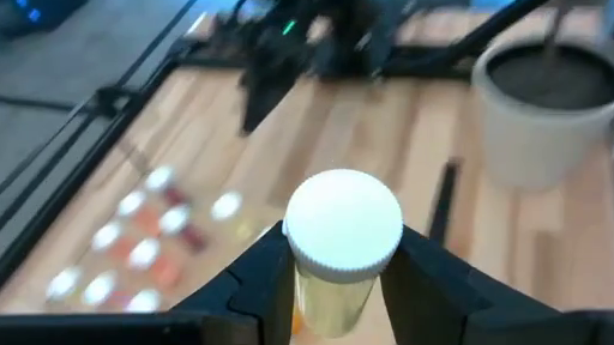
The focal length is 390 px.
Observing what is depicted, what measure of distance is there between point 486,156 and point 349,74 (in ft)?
0.888

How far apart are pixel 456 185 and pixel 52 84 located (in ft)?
8.403

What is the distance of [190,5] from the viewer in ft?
8.317

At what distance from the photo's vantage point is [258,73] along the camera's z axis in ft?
1.467

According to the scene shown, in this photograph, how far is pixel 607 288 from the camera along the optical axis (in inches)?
14.84

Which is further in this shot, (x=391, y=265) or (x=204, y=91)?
(x=204, y=91)

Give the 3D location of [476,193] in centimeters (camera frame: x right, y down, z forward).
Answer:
(20.2, 2.5, 46.6)

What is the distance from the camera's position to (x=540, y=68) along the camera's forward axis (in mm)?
406

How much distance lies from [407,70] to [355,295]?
0.559 m

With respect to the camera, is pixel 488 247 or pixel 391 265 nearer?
pixel 391 265

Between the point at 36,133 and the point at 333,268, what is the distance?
8.005 ft

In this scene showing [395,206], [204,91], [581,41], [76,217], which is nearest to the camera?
[395,206]

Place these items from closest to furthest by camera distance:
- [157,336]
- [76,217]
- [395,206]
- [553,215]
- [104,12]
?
[157,336] → [395,206] → [553,215] → [76,217] → [104,12]

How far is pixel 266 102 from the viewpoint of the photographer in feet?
1.513

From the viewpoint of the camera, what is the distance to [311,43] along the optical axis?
41.0 centimetres

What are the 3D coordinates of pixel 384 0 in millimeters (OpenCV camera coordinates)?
(112, -249, 562)

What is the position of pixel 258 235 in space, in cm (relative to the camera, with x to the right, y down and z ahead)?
(-5.5, 7.1, 43.6)

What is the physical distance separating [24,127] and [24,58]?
2.625 ft

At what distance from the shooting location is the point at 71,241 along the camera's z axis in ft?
1.779

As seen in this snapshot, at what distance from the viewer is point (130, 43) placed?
2387 millimetres

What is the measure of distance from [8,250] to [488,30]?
72.9 centimetres

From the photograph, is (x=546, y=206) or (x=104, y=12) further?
(x=104, y=12)

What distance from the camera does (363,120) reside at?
57.3 centimetres
